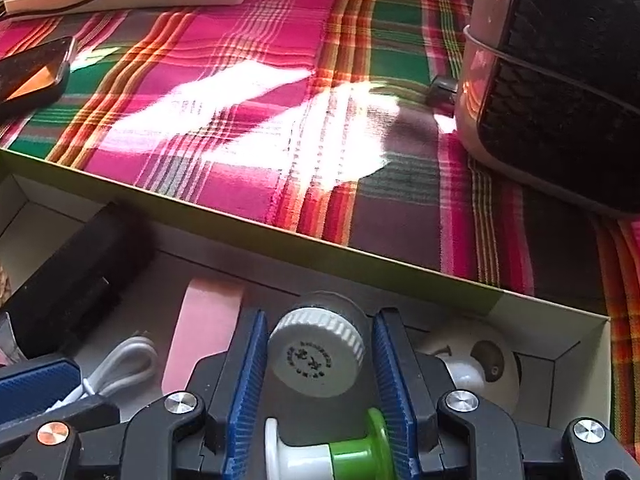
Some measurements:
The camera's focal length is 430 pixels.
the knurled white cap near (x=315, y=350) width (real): 2.5 centimeters.
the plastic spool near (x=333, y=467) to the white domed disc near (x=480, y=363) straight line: 5.0 centimeters.
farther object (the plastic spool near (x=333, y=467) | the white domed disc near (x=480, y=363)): The white domed disc.
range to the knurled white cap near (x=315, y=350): 10.7 centimeters.
